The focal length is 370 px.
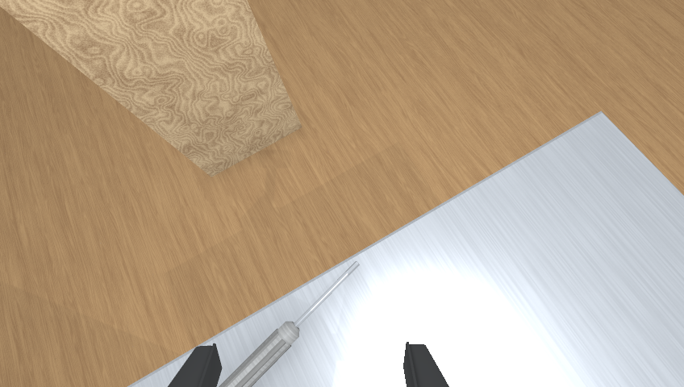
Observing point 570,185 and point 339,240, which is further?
point 339,240

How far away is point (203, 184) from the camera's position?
1.304m

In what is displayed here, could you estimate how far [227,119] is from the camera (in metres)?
1.091

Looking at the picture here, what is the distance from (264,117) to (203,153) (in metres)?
0.227

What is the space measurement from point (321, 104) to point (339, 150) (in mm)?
203

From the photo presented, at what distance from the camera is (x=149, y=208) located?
1.297 meters

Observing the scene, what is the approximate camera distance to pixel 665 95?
1219 millimetres

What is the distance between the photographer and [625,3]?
1.349m

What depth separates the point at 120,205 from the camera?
4.309 feet

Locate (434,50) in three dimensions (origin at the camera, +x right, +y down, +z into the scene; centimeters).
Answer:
(34.7, -53.8, 137.6)

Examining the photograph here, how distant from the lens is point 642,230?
0.235 meters

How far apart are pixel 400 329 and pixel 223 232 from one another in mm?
1096

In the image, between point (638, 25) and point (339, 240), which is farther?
point (638, 25)

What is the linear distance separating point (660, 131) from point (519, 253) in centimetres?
133.5

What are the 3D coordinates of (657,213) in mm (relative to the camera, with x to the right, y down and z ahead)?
(204, 13, 237)

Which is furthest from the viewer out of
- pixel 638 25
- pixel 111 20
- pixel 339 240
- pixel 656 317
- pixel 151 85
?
pixel 638 25

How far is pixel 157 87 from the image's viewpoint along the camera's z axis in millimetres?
870
